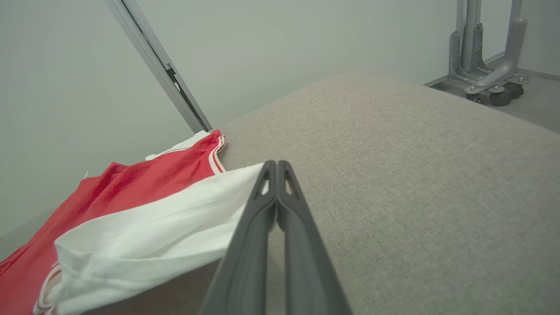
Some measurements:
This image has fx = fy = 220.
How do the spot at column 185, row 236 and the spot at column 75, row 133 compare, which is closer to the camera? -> spot at column 185, row 236
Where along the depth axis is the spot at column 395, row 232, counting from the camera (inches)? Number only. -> 6.4
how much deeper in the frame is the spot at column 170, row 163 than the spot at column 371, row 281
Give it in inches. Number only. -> 7.3
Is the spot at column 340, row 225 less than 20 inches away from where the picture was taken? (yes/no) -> yes
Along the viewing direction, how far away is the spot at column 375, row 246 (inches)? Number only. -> 6.3
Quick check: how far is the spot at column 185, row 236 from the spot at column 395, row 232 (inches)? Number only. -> 5.8
